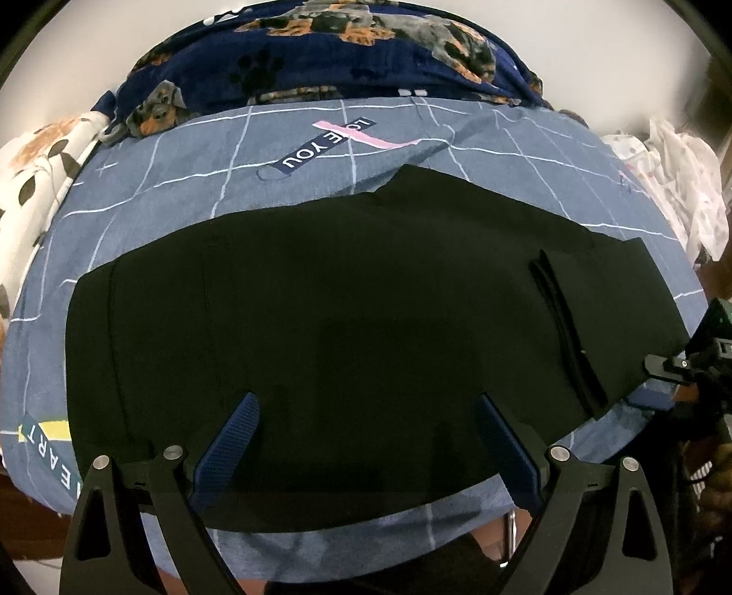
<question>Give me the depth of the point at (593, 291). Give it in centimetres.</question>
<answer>19.6 centimetres.</answer>
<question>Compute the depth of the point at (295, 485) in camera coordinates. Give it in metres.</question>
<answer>0.118 metres.</answer>
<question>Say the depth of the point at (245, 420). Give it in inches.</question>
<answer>3.6 inches.</answer>
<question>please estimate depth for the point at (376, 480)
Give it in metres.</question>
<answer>0.125 metres.</answer>
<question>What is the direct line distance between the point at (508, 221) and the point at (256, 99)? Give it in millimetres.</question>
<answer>362 millimetres.</answer>
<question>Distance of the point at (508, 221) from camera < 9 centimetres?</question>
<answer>No.</answer>
